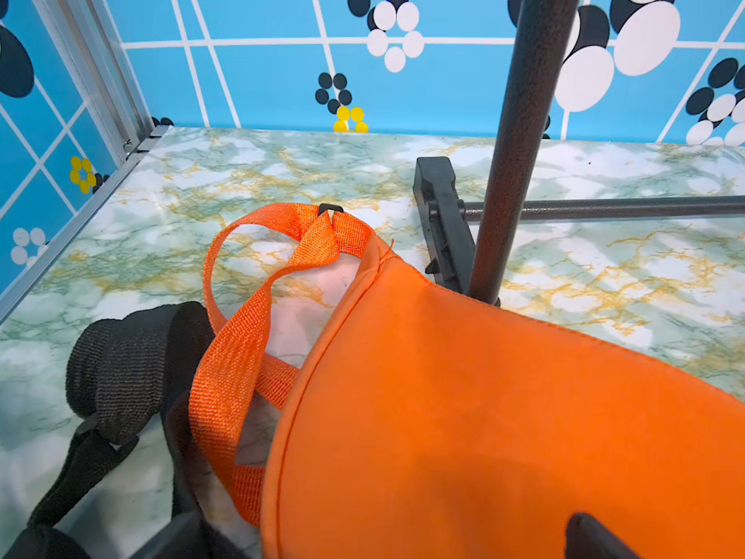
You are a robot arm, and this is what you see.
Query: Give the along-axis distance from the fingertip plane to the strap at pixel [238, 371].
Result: about 8.4 cm
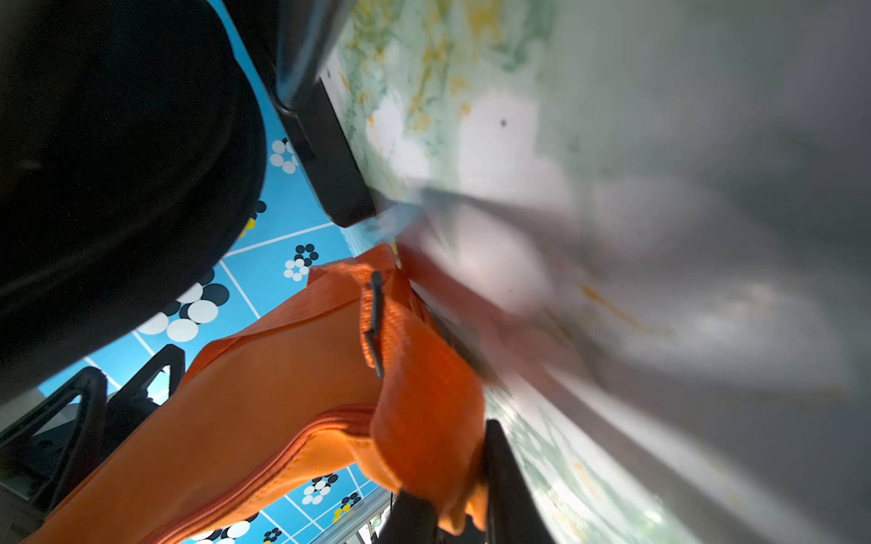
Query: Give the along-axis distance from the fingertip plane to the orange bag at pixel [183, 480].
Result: about 1.0 cm
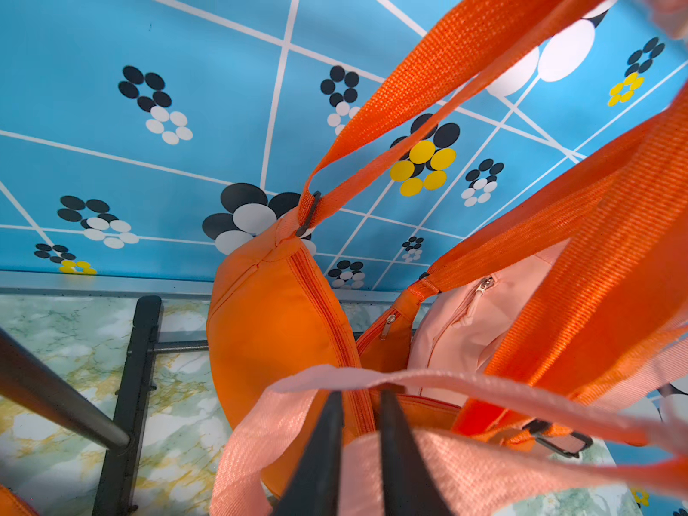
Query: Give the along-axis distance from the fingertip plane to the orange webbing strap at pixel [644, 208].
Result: about 2.2 cm
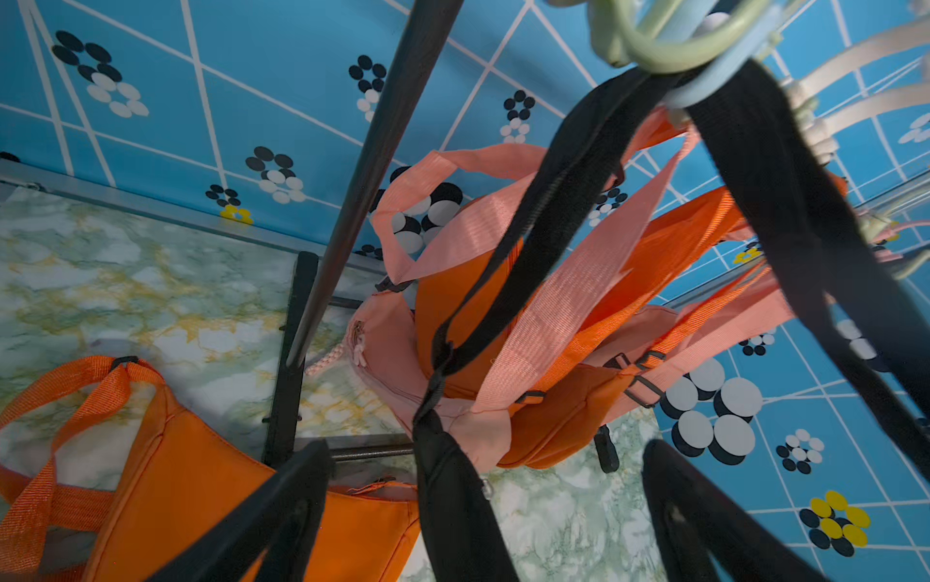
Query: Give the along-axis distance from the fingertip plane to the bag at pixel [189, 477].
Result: about 12.1 cm
